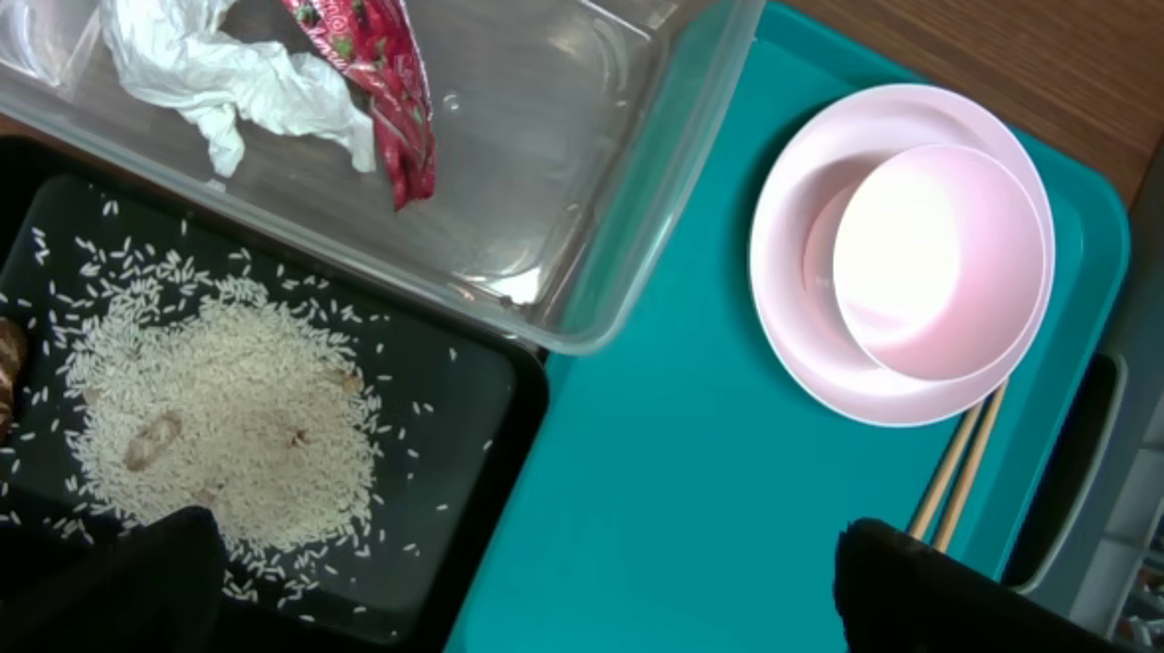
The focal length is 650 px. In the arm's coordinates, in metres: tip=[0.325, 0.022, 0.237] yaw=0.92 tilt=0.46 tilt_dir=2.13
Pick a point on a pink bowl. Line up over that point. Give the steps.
Pink bowl: pixel (941, 236)
Spot straight below the gripper: (449, 366)
Error right in the picture ≈ 0.275 m
Error up in the picture ≈ 0.073 m
Picture right, in the arm's axes = (cos(yaw), sin(yaw)) = (cos(0.92), sin(0.92)) = (0.606, 0.796)
Picture up, in the arm's axes = (-sin(yaw), cos(yaw)) = (-0.796, 0.606)
Move = error right × picture right + error up × picture up = 0.275 × (0.606, 0.796) + 0.073 × (-0.796, 0.606) = (0.109, 0.263) m
Goal = tip + move = (0.325, 0.022) + (0.109, 0.263) = (0.434, 0.285) m
Distance to move = √(0.109² + 0.263²) = 0.285 m
Lined up before moving (within 0.02 m)? 0.285 ≥ 0.02, so no
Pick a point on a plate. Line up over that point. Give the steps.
Plate: pixel (893, 117)
Spot straight below the gripper: (449, 366)
Error right in the picture ≈ 0.240 m
Error up in the picture ≈ 0.136 m
Picture right, in the arm's axes = (cos(yaw), sin(yaw)) = (cos(0.92), sin(0.92)) = (0.606, 0.796)
Picture up, in the arm's axes = (-sin(yaw), cos(yaw)) = (-0.796, 0.606)
Move = error right × picture right + error up × picture up = 0.240 × (0.606, 0.796) + 0.136 × (-0.796, 0.606) = (0.037, 0.273) m
Goal = tip + move = (0.325, 0.022) + (0.037, 0.273) = (0.362, 0.295) m
Distance to move = √(0.037² + 0.273²) = 0.275 m
Lined up before moving (within 0.02 m)? 0.275 ≥ 0.02, so no
